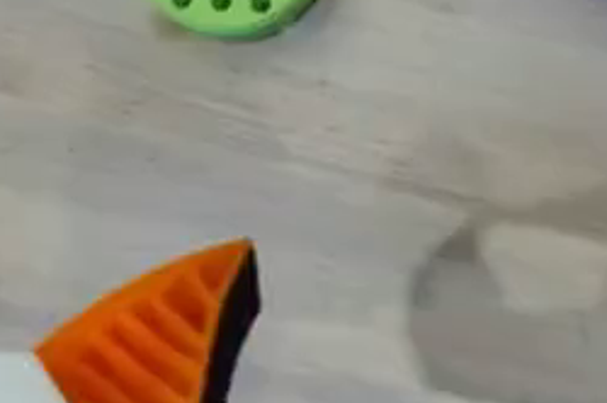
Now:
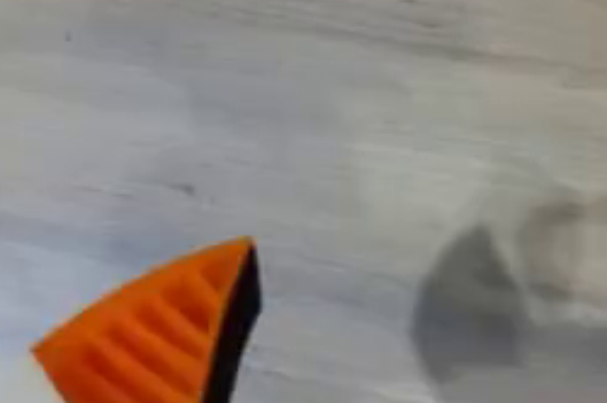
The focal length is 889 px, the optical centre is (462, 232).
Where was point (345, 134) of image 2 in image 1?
[321, 253]
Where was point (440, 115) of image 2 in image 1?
[405, 242]
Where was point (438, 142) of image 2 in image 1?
[402, 265]
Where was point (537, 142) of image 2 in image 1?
[487, 271]
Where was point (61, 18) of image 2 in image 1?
[67, 130]
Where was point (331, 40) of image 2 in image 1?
[313, 169]
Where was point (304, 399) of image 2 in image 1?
out of view
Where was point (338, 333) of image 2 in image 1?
out of view
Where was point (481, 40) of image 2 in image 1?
[444, 180]
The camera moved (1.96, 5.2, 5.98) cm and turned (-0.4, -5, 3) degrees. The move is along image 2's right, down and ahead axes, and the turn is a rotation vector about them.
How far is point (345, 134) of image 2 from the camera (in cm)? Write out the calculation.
Same point in image 1: (321, 253)
Lens distortion: small
Without the rotation = (321, 253) rotated by (0.4, 5, -3) degrees = (401, 252)
Shift in y = 252 − 134 = 118 px
Pixels from centre = 252 − 232 = 20 px
Depth = (focal length × move down − pixels from centre × move ahead) ÷ shift = (889 × 5.2 − 20 × 5.98) ÷ 118 = (4622.8 − 119.6) ÷ 118 = 4503.2 ÷ 118 = 38.2 cm
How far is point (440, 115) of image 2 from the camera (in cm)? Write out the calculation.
Same point in image 1: (405, 242)
Lens distortion: small
Without the rotation = (405, 242) rotated by (0.4, 5, -3) degrees = (483, 237)
Shift in y = 237 − 115 = 122 px
Pixels from centre = 237 − 232 = 5 px
Depth = (focal length × move down − pixels from centre × move ahead) ÷ shift = (889 × 5.2 − 5 × 5.98) ÷ 122 = (4622.8 − 29.9) ÷ 122 = 4592.9 ÷ 122 = 37.6 cm
